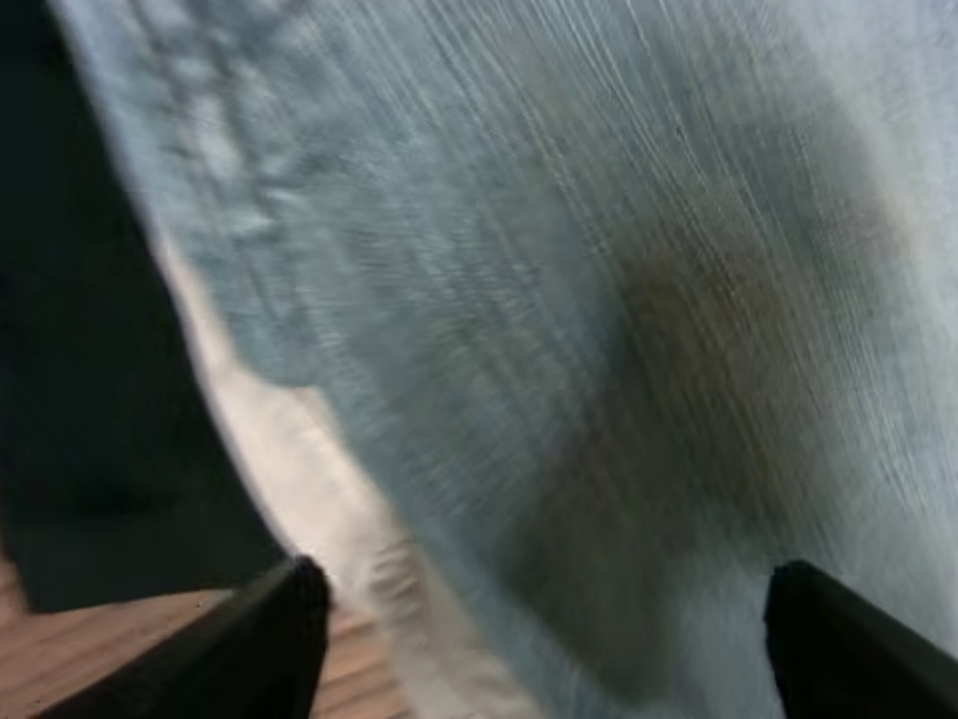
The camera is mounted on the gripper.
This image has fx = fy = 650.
<question>Fingertips: closer than 2 in to the black garment at [126, 518]? Reply YES or NO.</question>
<answer>NO</answer>
<question>Along the direction of approach, how far does the denim lie ahead of the tips? (in inches)</question>
<answer>1.2</answer>
<question>Compute the lateral displacement of the denim from the center of the fingertips. (in inches)</question>
<answer>2.2 to the right</answer>
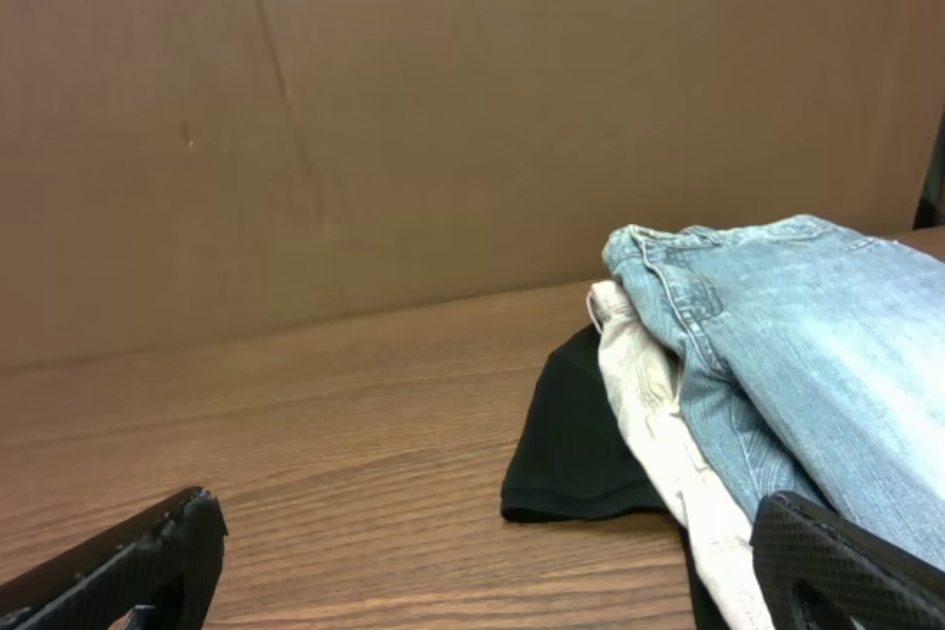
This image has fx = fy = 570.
<question>Fingertips: closer than 20 in to the black garment at [574, 480]? Reply YES or NO.</question>
<answer>YES</answer>
<question>Along the direction of approach, how far does the denim at [867, 399] lie ahead of the tips? (in inches)</question>
<answer>7.5</answer>
<question>Compute the lateral displacement of the denim at [867, 399] from the center of the fingertips. (in inches)</question>
<answer>8.1 to the right</answer>
